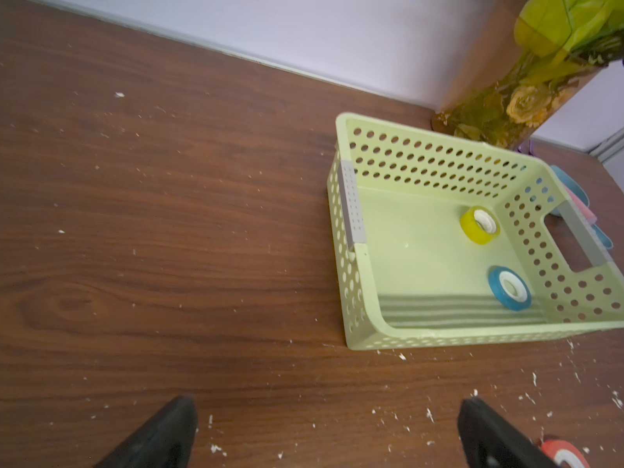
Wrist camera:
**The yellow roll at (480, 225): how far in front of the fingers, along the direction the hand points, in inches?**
11.5 in

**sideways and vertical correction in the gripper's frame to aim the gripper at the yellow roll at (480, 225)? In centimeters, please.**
right 22.0 cm and down 5.5 cm

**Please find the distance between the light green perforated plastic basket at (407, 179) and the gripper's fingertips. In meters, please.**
0.310 m

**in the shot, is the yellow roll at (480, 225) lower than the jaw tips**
no

